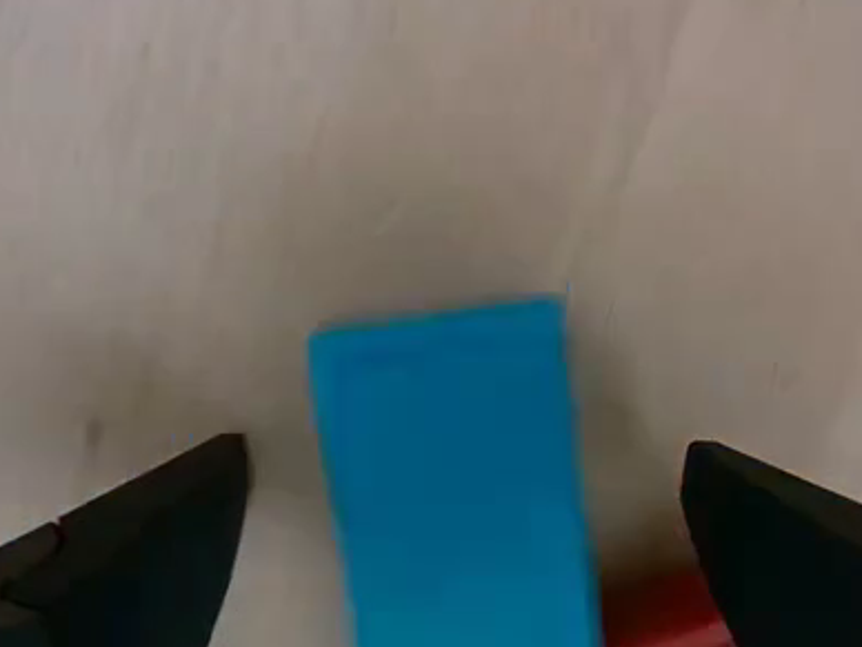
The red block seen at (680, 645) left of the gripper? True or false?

False.

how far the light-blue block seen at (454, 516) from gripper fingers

Around 0.5 inches, I'd say.

